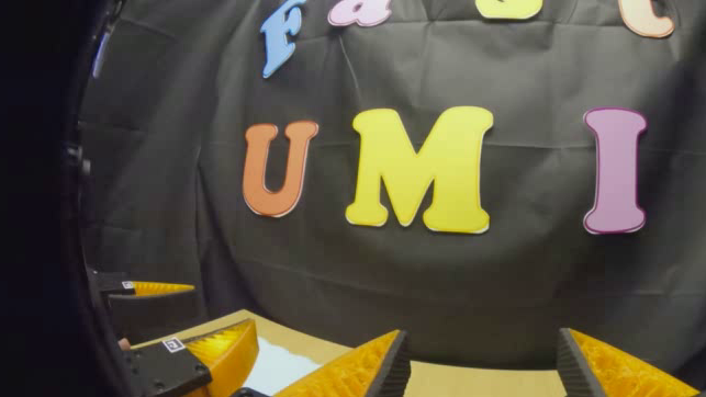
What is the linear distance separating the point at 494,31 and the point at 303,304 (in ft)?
3.292

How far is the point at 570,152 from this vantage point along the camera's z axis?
0.629 m

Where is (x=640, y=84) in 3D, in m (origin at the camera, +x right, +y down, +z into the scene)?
(0.656, -0.323, 0.572)

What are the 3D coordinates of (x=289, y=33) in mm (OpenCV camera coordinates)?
(-305, -698, 1200)

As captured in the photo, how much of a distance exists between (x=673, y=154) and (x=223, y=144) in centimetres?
142.8

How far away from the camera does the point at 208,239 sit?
1252mm

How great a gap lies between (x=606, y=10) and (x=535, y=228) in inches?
29.30

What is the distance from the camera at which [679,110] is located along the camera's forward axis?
0.526m

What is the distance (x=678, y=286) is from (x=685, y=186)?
27.4 cm

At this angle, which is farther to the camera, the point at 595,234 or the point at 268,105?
the point at 268,105

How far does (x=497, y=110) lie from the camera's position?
72.6 cm

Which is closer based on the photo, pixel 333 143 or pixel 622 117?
pixel 622 117

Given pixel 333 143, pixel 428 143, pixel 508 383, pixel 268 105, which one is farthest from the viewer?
pixel 268 105

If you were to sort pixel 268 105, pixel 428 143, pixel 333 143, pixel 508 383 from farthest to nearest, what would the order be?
pixel 268 105, pixel 333 143, pixel 428 143, pixel 508 383

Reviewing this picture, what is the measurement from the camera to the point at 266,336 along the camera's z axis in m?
0.914

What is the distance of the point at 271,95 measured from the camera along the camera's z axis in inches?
45.52

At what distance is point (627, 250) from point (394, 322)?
57.7 centimetres

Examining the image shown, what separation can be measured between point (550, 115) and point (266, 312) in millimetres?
1039

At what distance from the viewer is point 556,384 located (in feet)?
1.750

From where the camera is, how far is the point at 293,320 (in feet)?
3.224

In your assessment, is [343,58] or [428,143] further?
[343,58]

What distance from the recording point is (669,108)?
0.532m

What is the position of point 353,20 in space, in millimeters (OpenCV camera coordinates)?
(-52, -657, 1020)
